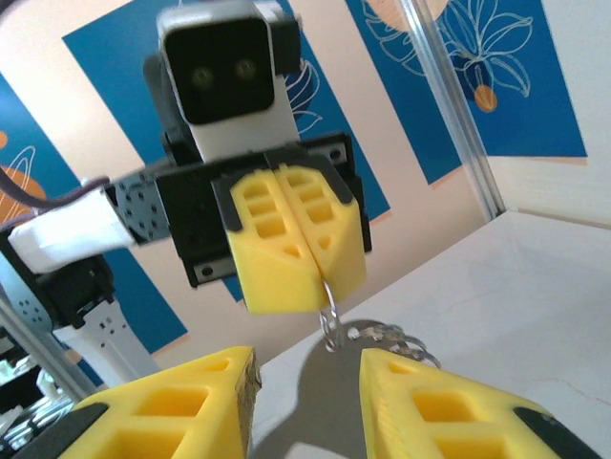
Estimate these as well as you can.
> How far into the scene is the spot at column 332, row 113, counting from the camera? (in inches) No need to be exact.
About 32 in
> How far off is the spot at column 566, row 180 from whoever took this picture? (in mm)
About 693 mm
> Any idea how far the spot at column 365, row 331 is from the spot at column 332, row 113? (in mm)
About 460 mm
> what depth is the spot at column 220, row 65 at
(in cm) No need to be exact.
About 15 cm
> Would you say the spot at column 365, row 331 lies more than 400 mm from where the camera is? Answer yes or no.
Yes
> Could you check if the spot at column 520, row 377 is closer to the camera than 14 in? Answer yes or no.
No
